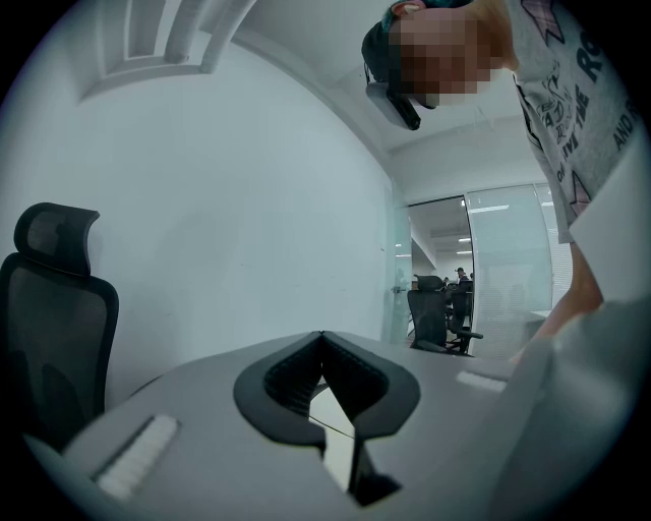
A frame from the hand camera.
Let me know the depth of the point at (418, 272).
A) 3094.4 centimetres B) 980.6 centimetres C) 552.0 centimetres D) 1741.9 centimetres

C) 552.0 centimetres

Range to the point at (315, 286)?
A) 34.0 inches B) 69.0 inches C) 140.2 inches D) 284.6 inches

A) 34.0 inches

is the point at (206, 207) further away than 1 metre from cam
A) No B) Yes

A) No

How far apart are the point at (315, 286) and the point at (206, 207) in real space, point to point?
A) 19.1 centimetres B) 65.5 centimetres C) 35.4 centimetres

B) 65.5 centimetres

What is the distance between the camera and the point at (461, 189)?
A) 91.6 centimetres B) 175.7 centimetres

B) 175.7 centimetres

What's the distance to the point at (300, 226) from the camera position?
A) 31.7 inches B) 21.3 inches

A) 31.7 inches

